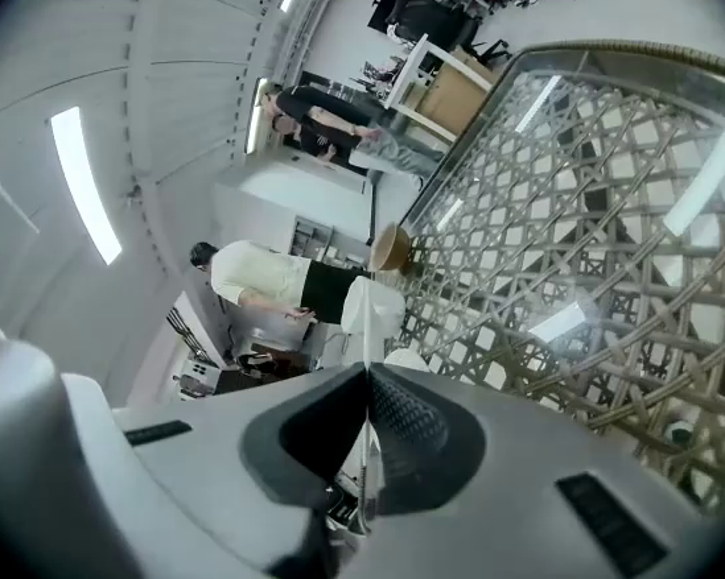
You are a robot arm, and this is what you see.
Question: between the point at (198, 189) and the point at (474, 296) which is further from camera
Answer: the point at (198, 189)

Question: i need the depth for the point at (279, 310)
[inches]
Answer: ~45.1 inches

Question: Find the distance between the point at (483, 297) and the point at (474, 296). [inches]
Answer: ~0.6 inches

